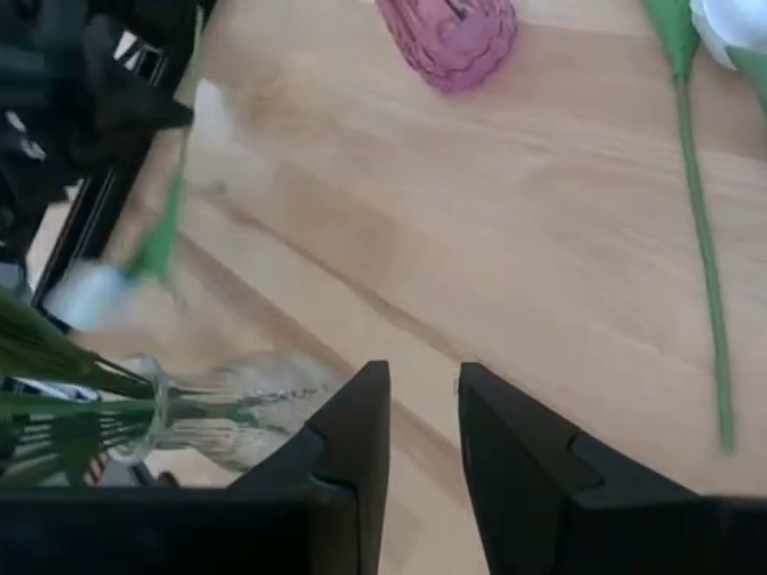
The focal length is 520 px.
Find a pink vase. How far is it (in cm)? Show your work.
Position in the image: (451, 32)
Edges: (398, 46), (510, 46)
Size in the image = 510 − 398 = 112 px
Actual size ≈ 6.7 cm
Distance from the camera = focal length × actual size / size in the image = 520 × 6.7 / 112 = 31.1 cm
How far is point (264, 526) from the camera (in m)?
0.03
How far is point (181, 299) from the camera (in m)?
0.46
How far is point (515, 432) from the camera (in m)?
0.07
